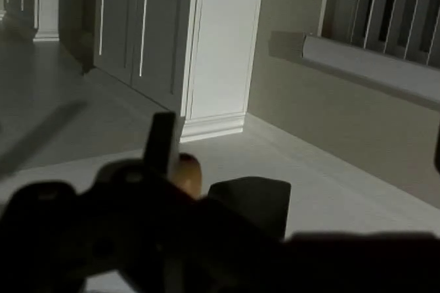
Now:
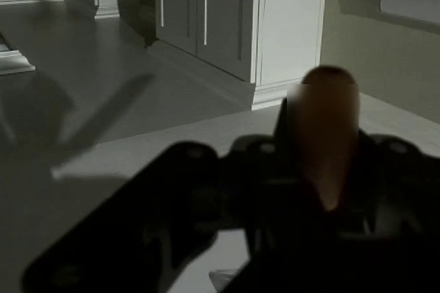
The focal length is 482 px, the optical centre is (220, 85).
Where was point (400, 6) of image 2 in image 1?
[320, 54]
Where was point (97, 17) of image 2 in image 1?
[36, 40]
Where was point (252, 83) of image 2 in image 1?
[182, 116]
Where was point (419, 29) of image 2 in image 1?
[336, 75]
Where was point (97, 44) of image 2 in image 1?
[32, 68]
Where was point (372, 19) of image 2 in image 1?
[296, 63]
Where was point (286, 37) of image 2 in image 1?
[217, 74]
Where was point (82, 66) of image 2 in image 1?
[14, 90]
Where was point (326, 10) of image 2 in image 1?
[256, 52]
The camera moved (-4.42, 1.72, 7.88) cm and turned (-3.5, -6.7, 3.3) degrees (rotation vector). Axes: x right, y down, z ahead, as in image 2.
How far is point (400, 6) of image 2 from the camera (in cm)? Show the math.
In image 1: (320, 54)
Lens distortion: small
Corrected for the turn = (320, 54) rotated by (3.5, 6.7, -3.3) degrees = (378, 15)
Disparity in x = 378 - 400 = -22 px
Pixels from centre = 378 - 220 = 158 px
Depth = (focal length × move right - pixels from centre × move ahead) / disparity = (482 × (-4.42) - 158 × 7.88) / (-22) = (-2130.44 - 1245.04) / (-22) = -3375.48 / (-22) = 153.4 cm
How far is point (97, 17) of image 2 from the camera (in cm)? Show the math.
In image 1: (36, 40)
Lens distortion: small
Corrected for the turn = (36, 40) rotated by (3.5, 6.7, -3.3) degrees = (94, 21)
Disparity in y = 21 - 17 = 4 px, too small to triangulate
Estimated depth ≈ 320.3 cm
